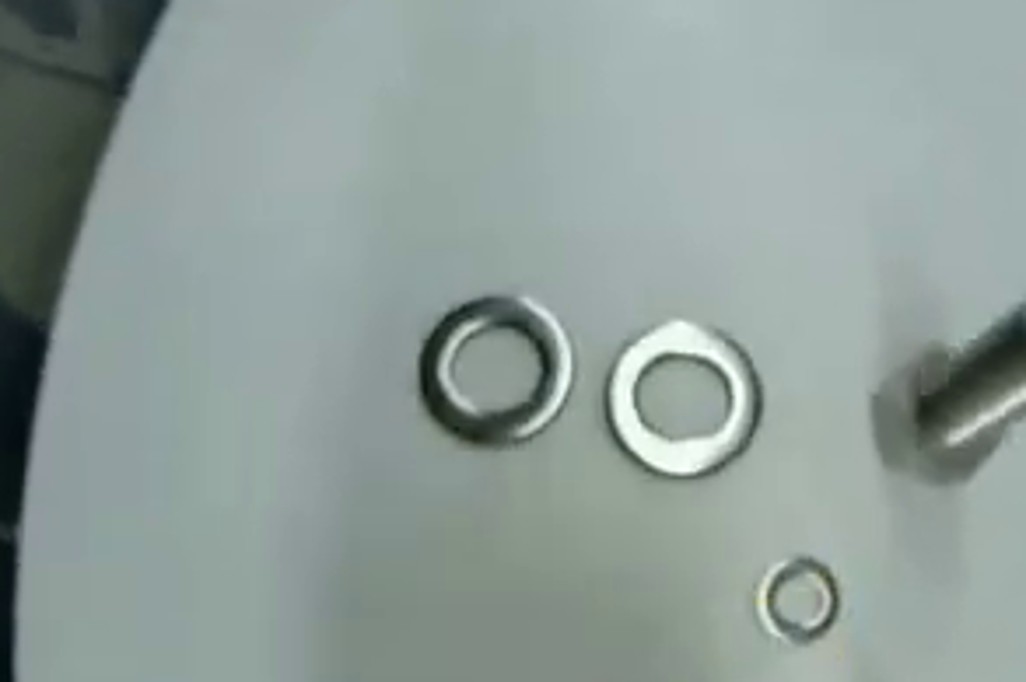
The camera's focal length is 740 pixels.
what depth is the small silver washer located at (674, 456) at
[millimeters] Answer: Approximately 160 millimeters.
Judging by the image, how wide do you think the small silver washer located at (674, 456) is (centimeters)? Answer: I'd put it at 3.3 centimeters.
